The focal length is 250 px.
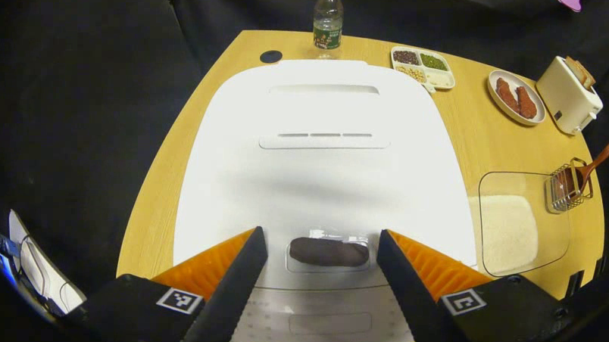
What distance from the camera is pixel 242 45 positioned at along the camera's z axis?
52.1 cm

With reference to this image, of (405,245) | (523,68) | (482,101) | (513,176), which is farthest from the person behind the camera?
(523,68)

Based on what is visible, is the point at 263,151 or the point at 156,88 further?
the point at 156,88

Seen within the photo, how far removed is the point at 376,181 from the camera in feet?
0.58

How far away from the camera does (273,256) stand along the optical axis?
0.16 meters

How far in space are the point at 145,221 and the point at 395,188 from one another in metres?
0.37

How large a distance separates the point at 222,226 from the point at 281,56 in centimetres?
46.3

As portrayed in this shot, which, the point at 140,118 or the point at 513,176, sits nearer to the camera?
the point at 513,176

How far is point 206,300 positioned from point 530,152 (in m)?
0.59

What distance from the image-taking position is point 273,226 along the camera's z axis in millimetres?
167

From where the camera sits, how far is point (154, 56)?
574 mm

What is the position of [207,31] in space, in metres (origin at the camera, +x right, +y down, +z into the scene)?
(-0.343, -0.514, 0.638)

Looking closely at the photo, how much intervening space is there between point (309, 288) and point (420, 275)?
0.08 metres

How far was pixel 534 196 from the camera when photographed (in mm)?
289

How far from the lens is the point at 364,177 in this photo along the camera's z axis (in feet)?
0.59

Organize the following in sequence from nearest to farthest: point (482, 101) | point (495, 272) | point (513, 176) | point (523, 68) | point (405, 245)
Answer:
point (405, 245) → point (495, 272) → point (513, 176) → point (482, 101) → point (523, 68)

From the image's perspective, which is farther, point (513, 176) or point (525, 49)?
point (525, 49)

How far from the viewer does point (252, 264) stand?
0.441 feet

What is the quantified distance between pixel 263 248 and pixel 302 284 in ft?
0.12

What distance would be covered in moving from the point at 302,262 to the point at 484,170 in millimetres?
364

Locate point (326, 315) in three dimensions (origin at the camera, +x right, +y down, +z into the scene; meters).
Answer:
(0.011, 0.111, 0.135)

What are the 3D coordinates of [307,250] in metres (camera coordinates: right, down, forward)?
(0.001, 0.059, 0.151)

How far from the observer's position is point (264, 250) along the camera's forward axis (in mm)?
155
